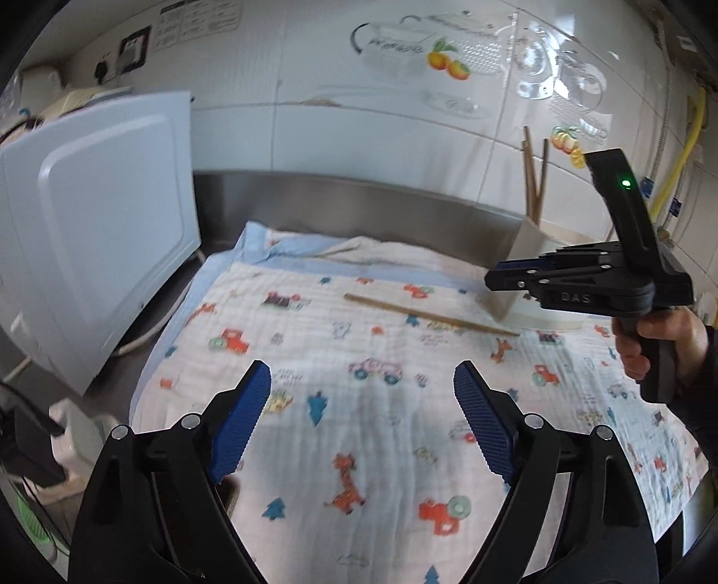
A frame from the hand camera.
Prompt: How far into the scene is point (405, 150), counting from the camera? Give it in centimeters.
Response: 36.4 cm

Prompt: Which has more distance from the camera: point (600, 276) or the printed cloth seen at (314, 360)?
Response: the printed cloth seen at (314, 360)

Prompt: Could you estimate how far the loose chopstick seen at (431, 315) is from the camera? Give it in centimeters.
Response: 34.2 cm

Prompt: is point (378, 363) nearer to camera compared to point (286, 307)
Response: yep

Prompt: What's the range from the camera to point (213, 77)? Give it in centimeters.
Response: 28.3 cm

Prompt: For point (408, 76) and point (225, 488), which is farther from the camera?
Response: point (408, 76)

